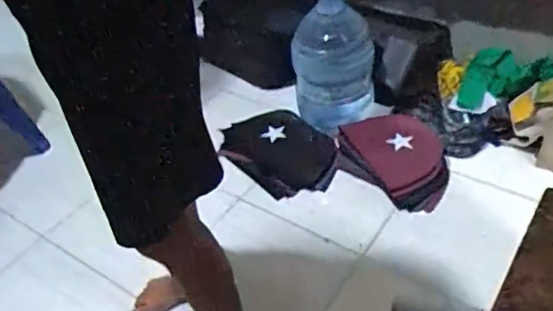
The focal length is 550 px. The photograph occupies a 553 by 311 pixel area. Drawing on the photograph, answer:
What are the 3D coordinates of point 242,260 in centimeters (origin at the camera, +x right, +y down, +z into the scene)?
(-8.7, 27.2, 141.7)

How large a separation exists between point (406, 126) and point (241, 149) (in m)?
0.48

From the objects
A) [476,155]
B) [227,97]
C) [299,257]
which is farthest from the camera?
[227,97]

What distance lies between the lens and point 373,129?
1572 mm

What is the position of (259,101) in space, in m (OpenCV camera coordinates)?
(-0.056, -0.174, 1.771)

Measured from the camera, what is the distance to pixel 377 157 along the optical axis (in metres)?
1.54

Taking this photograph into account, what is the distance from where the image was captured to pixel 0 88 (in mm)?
1656

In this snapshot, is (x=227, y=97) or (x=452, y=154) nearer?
(x=452, y=154)

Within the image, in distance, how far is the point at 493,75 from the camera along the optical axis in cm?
152.6

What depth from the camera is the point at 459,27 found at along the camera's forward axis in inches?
62.99

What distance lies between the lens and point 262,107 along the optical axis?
174.6 centimetres

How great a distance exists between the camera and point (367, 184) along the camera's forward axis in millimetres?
1502

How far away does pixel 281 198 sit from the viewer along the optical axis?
152.3 cm

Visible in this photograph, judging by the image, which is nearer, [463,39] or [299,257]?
[299,257]

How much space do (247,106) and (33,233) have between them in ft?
2.42

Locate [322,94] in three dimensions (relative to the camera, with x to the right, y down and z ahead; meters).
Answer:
(0.132, -0.172, 1.561)

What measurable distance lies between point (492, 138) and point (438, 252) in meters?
0.41

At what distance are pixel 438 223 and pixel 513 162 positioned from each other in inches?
12.40

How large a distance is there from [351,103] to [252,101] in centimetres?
36.6

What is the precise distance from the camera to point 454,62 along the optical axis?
5.287 ft

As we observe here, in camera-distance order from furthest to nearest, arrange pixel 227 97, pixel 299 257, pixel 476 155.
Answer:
pixel 227 97
pixel 476 155
pixel 299 257

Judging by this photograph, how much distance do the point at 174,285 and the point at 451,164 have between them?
83.2cm
